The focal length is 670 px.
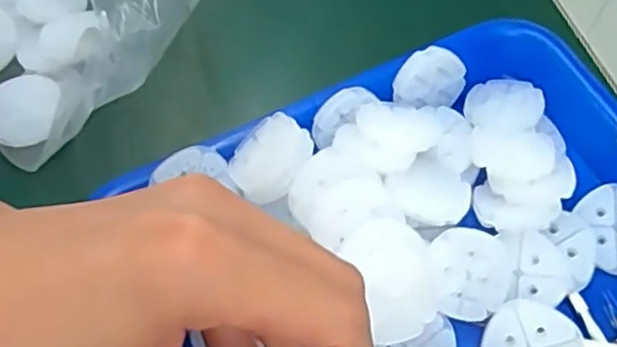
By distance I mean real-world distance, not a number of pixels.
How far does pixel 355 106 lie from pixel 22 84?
6.49 inches

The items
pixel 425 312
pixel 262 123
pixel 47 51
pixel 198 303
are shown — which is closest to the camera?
pixel 198 303

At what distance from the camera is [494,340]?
27.0 centimetres

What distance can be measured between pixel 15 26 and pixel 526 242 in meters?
0.272

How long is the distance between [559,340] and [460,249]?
0.161 feet

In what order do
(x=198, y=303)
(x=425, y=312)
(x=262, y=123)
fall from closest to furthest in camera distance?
(x=198, y=303) → (x=425, y=312) → (x=262, y=123)

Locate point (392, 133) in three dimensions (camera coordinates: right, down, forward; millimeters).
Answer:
(36, -18, 285)

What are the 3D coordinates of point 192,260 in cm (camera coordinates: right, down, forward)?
(-2.8, 2.0, 16.5)

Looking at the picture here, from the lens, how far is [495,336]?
270 millimetres

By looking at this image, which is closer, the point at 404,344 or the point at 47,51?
the point at 404,344

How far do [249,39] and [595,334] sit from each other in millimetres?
247

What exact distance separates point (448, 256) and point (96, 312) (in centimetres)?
14.7

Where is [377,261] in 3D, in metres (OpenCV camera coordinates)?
(0.025, 0.031, 0.249)

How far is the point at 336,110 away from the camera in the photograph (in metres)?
0.299

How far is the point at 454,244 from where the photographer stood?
0.270 metres

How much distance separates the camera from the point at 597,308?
28.5 cm

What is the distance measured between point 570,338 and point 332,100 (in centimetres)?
13.4

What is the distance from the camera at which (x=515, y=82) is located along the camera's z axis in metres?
0.320

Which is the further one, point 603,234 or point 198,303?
point 603,234

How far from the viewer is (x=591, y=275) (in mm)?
283

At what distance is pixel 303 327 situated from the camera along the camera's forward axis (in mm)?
175

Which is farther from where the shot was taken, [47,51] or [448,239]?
[47,51]

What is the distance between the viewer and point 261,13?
1.327 feet
